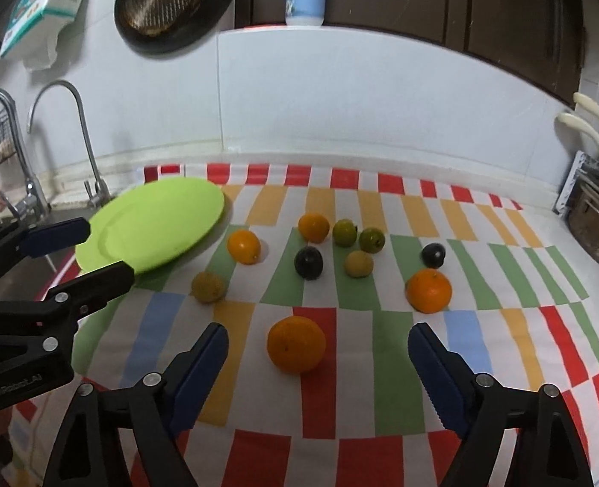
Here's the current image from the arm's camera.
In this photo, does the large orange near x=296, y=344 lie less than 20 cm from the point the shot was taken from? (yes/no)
Yes
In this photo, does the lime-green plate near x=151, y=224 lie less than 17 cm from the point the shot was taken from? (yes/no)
No
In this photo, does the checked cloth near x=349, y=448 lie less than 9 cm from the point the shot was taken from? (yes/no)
No
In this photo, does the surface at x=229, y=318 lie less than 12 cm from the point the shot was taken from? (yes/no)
No
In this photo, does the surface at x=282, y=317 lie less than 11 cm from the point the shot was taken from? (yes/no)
No
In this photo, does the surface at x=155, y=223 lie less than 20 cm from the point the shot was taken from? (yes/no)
No
